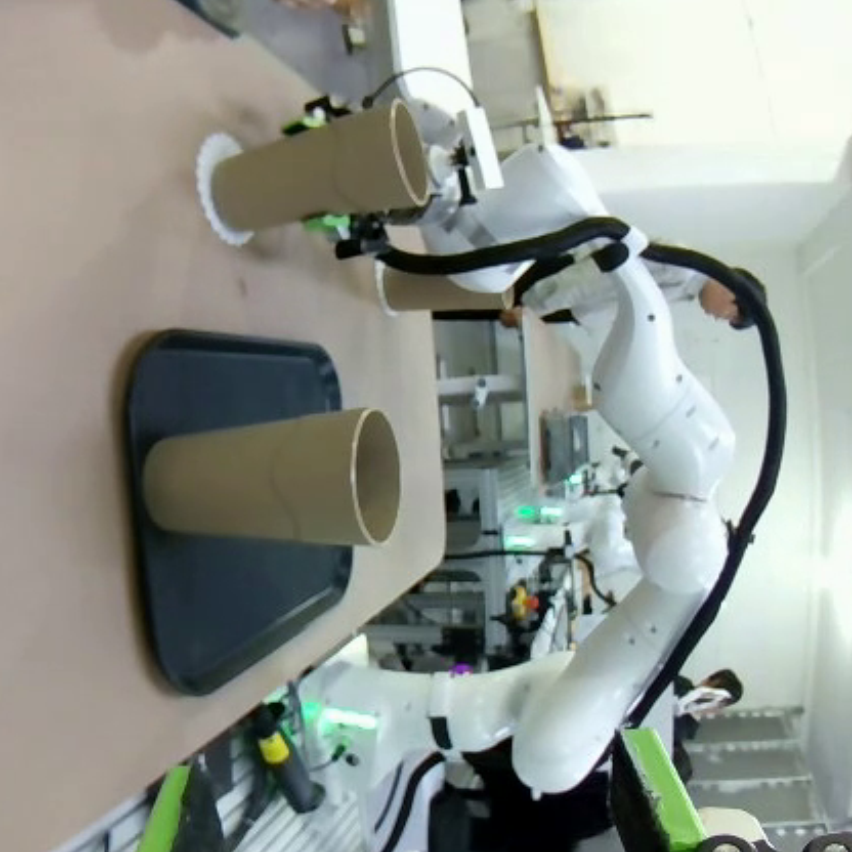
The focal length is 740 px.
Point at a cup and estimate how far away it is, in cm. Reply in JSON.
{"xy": [314, 478], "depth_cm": 42.2}
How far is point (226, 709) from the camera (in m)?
0.58
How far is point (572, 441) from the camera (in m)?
2.50
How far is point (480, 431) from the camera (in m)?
3.20
